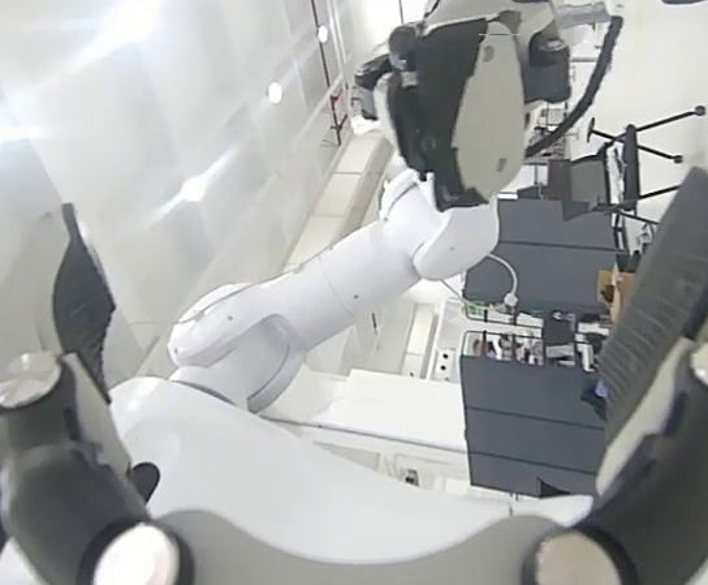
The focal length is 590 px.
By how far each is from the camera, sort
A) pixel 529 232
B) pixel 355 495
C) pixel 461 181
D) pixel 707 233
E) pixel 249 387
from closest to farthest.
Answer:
pixel 707 233
pixel 461 181
pixel 355 495
pixel 249 387
pixel 529 232

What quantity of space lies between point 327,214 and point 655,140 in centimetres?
425.2

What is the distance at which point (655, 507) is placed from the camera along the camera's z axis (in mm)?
67

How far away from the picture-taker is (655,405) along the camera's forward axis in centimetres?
7.7

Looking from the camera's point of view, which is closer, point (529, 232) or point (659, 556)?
point (659, 556)

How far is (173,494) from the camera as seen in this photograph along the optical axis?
1.507 ft

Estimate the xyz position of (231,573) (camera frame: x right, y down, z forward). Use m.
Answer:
(-0.012, 0.027, 0.066)

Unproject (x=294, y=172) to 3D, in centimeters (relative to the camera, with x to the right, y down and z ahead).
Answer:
(-74.1, -158.8, 725.1)

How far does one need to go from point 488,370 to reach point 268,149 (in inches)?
140.85

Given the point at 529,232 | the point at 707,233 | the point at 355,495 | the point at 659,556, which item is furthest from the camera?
the point at 529,232

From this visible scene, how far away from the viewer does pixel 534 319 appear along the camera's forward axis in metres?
5.379

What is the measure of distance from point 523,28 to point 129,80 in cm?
563.6

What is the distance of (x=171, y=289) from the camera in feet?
20.000

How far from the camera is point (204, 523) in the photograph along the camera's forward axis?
0.070 metres

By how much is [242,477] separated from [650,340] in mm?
415

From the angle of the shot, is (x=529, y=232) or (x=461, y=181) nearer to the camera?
(x=461, y=181)

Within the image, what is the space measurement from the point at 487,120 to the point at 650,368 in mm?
121

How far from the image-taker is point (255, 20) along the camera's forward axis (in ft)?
20.264

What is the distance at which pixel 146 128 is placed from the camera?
5360mm

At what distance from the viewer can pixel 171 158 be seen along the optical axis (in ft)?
18.642

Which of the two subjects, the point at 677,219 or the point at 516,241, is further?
the point at 516,241

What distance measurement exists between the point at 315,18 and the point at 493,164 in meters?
7.825

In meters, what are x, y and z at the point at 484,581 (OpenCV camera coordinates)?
(0.013, 0.027, 0.064)
